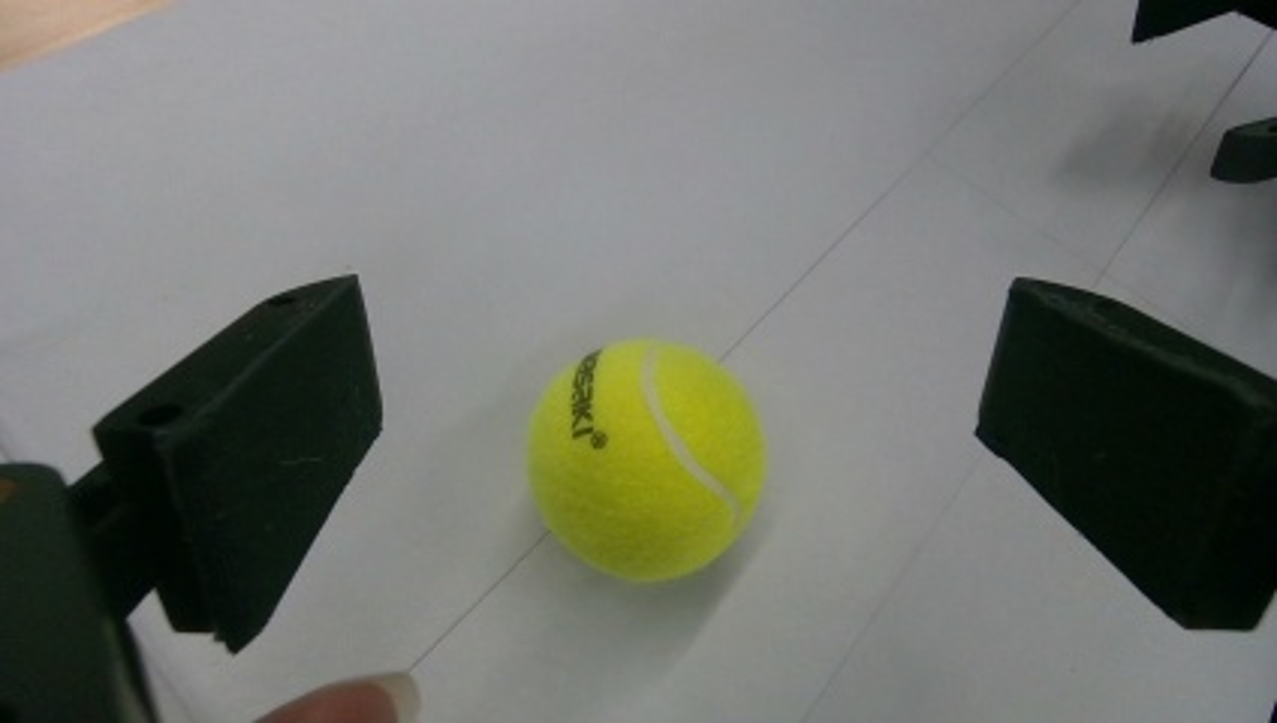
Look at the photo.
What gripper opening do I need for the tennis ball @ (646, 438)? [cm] Probably around 6.1 centimetres.
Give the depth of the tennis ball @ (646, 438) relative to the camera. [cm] Roughly 15.7 centimetres.
